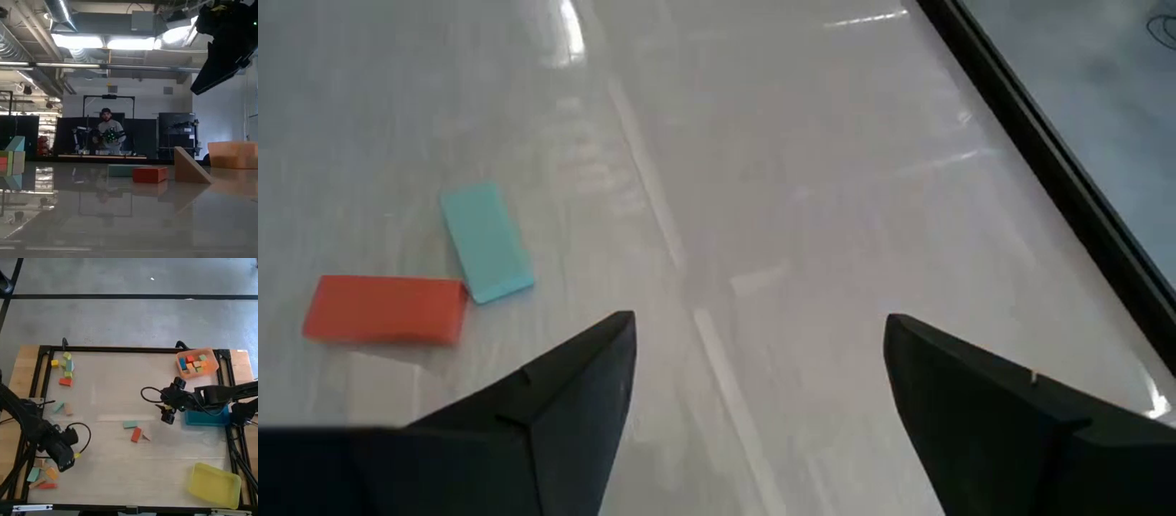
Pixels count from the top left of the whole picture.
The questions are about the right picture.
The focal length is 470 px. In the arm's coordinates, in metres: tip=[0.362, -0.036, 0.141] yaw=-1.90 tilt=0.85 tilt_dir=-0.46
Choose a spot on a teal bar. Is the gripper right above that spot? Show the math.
Teal bar: at (487, 240)
Spot straight below the gripper: (694, 422)
Error right in the image: about -0.112 m
Error up in the image: about 0.083 m
Image right, in the arm's axes = (cos(yaw), sin(yaw)) = (cos(-1.90), sin(-1.90)) = (-0.323, -0.946)
Image up, in the arm's axes = (-sin(yaw), cos(yaw)) = (0.946, -0.323)
Move = error right * image right + error up * image up = -0.112 * (-0.323, -0.946) + 0.083 * (0.946, -0.323) = (0.115, 0.079) m
Target = tip + move = (0.362, -0.036) + (0.115, 0.079) = (0.477, 0.043) m
Length of the move = sqrt(0.115^2 + 0.079^2) = 0.140 m
Lined up (within 0.02 m)? 0.140 >= 0.02, so no
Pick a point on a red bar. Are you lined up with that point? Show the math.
Red bar: at (386, 310)
Spot straight below the gripper: (694, 422)
Error right in the image: about -0.150 m
Error up in the image: about 0.043 m
Image right, in the arm's axes = (cos(yaw), sin(yaw)) = (cos(-1.90), sin(-1.90)) = (-0.323, -0.946)
Image up, in the arm's axes = (-sin(yaw), cos(yaw)) = (0.946, -0.323)
Move = error right * image right + error up * image up = -0.150 * (-0.323, -0.946) + 0.043 * (0.946, -0.323) = (0.089, 0.128) m
Target = tip + move = (0.362, -0.036) + (0.089, 0.128) = (0.451, 0.092) m
Length of the move = sqrt(0.089^2 + 0.128^2) = 0.156 m
Lined up (within 0.02 m)? 0.156 >= 0.02, so no
